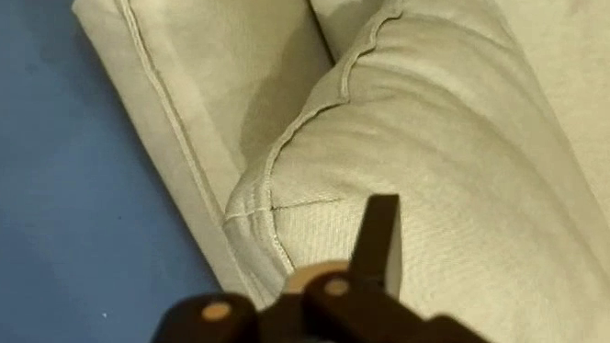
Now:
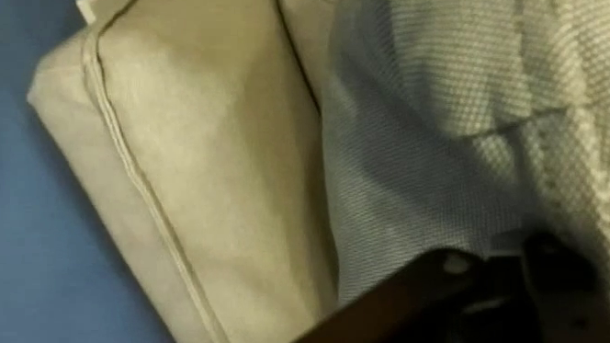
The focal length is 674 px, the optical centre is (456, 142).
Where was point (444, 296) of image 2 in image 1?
on the gripper
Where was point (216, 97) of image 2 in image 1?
[221, 15]
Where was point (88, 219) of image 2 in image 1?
[120, 117]
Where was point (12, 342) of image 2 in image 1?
[53, 199]
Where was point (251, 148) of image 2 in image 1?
[251, 63]
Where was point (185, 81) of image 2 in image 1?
out of view
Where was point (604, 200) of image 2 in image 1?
moved
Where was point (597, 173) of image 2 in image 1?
moved
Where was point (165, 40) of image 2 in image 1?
out of view
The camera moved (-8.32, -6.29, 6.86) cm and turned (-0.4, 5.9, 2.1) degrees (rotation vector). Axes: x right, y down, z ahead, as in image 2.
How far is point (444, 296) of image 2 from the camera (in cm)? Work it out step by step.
In image 1: it moves with the camera, so can't triangulate
Depth by eye ~ 11.1 cm
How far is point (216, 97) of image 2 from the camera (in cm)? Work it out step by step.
In image 1: (221, 15)
Lens distortion: small
Corrected for the turn = (221, 15) rotated by (0.4, -5.9, -2.1) degrees = (135, 15)
Shift in y = 15 - 97 = -82 px
Pixels from centre = 15 - 142 = -127 px
Depth = (focal length * move down - pixels from centre * move ahead) / shift = (674 * (-6.29) - (-127) * 6.86) / (-82) = (-4239.46 - (-871.22)) / (-82) = -3368.24 / (-82) = 41.1 cm
